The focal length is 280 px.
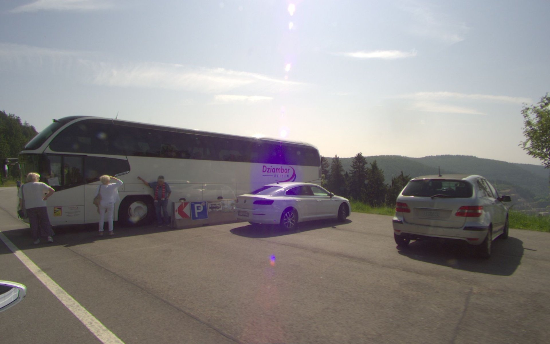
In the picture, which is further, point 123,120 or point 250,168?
point 250,168

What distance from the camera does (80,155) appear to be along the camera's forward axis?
26.7ft

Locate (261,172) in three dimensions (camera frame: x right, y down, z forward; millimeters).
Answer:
(-643, -198, 12865)

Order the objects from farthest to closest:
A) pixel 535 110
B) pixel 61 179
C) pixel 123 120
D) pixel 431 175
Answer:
pixel 535 110
pixel 123 120
pixel 61 179
pixel 431 175

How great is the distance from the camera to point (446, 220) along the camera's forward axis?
5472 mm

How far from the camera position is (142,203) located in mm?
9406

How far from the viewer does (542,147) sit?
9820mm

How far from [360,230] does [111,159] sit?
7946 mm

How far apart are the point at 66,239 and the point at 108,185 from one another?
1601 mm

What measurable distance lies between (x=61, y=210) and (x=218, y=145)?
5598 millimetres

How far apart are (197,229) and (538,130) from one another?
40.5 feet

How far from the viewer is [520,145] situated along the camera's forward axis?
11.0 meters

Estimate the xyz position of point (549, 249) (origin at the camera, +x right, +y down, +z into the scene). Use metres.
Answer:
(6.16, 1.55, 6.31)

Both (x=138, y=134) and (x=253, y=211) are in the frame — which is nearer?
(x=253, y=211)

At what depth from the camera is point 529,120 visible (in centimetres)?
1041

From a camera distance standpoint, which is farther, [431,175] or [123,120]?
[123,120]

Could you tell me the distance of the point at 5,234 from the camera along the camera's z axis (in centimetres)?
777

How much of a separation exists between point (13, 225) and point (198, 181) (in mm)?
6068

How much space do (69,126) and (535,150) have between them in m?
15.1

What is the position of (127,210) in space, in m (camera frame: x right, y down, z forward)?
(-4.74, 1.04, 9.03)

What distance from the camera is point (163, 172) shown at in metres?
9.79

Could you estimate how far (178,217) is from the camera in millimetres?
8998

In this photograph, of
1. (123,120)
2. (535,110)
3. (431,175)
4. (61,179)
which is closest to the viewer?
(431,175)
